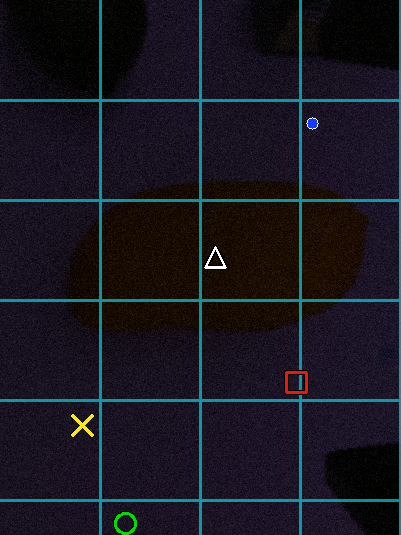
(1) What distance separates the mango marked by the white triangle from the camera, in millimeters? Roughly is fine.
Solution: 223 mm
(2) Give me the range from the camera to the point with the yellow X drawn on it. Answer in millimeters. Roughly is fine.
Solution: 253 mm
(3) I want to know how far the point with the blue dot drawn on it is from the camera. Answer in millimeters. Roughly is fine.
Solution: 295 mm
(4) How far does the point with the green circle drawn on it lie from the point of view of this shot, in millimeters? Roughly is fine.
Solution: 249 mm
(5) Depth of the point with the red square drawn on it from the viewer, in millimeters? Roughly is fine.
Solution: 270 mm
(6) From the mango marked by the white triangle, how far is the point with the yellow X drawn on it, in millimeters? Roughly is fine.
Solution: 95 mm
